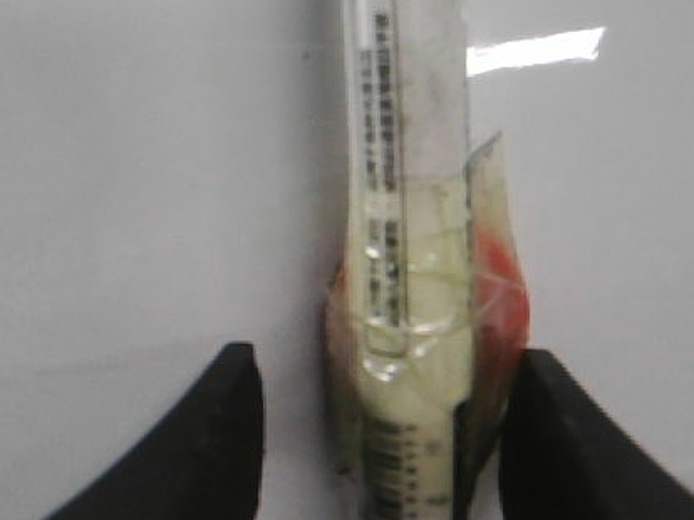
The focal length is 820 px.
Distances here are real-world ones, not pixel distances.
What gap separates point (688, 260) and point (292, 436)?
0.066 metres

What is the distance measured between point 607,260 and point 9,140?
0.293 feet

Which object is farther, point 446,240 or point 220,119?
point 220,119

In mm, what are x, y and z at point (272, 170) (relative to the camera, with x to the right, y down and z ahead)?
(-11, -13, 120)

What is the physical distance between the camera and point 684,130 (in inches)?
4.87

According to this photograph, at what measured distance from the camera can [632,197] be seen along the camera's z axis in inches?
4.94

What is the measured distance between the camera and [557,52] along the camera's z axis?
120 millimetres

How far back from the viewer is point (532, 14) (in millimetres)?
118

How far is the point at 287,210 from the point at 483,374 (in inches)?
1.48

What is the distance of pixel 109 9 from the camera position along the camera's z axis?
0.114 meters

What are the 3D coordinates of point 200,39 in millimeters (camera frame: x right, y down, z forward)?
(-21, -31, 115)

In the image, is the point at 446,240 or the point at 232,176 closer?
the point at 446,240

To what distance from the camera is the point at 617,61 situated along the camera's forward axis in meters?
0.121

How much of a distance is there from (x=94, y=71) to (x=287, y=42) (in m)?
0.027

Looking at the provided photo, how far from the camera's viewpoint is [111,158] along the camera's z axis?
118 millimetres

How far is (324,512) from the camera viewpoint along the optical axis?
130 millimetres

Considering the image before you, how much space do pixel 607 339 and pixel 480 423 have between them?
3.5 cm

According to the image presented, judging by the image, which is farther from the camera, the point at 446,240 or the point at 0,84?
the point at 0,84

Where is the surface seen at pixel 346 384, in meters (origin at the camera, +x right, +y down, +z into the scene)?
(0.000, 0.015, 0.103)

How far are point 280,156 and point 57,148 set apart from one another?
31 mm

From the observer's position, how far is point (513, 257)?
0.121m
